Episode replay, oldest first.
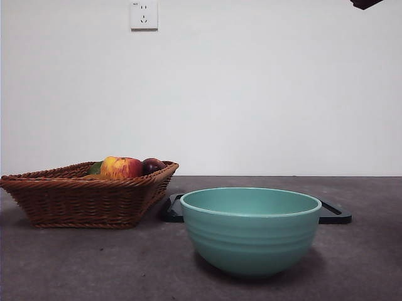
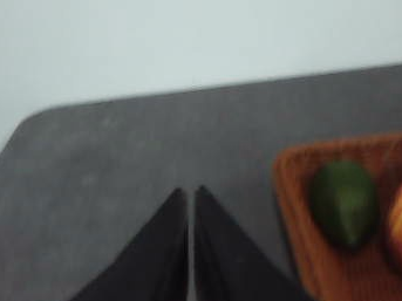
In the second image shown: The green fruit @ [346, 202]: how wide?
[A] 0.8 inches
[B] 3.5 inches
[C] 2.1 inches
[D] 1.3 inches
[C]
